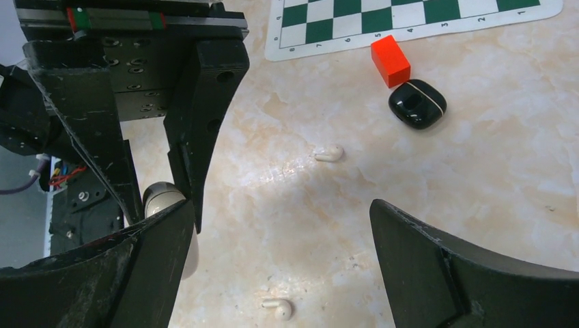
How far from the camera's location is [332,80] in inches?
14.30

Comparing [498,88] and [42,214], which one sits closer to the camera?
[498,88]

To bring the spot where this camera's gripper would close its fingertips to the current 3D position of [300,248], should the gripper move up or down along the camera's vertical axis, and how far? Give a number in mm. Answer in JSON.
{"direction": "down", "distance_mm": 64}

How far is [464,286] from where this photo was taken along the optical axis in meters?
0.071

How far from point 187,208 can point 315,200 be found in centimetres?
19.4

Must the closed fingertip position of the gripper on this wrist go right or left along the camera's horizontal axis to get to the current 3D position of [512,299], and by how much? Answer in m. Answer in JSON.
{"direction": "right", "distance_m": 0.047}

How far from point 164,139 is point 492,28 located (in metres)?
0.429

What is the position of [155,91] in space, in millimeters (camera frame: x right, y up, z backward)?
(-69, 38, -150)

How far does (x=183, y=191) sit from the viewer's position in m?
0.173

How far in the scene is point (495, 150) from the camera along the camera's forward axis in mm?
279

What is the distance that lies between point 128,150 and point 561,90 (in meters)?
0.369

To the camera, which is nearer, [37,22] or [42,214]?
[37,22]

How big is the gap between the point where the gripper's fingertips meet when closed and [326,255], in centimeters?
16.6

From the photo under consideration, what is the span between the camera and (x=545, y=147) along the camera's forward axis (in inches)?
10.50

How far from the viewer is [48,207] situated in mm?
437

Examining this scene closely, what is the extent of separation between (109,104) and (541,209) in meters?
0.324

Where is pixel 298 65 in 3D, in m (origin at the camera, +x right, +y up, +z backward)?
(0.012, 0.132, -0.388)

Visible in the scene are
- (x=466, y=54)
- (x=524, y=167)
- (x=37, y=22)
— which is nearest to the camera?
(x=37, y=22)

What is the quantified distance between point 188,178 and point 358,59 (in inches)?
11.00

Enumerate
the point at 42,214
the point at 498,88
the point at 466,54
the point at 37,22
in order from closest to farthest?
1. the point at 37,22
2. the point at 498,88
3. the point at 466,54
4. the point at 42,214

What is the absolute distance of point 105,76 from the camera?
0.100 meters

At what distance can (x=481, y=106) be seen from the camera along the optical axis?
0.974ft

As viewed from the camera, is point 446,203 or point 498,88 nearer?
point 446,203

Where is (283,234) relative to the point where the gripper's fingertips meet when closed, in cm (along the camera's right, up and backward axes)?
(-0.2, -5.2, -16.7)

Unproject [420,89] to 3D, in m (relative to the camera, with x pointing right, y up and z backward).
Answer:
(0.134, 0.078, -0.299)

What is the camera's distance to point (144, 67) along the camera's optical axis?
12.4 cm

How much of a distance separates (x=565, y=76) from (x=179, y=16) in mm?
353
